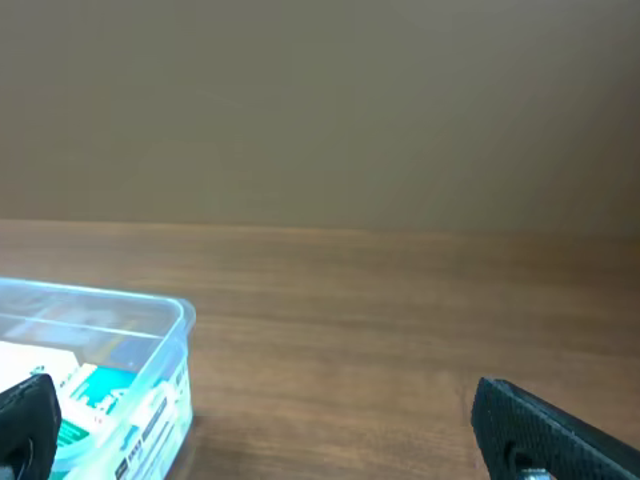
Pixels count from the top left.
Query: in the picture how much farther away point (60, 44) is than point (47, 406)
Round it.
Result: ~46 cm
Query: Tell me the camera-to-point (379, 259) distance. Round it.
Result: ~56 cm
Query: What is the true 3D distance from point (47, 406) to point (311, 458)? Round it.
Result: ~25 cm
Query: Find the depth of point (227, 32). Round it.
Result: ~53 cm
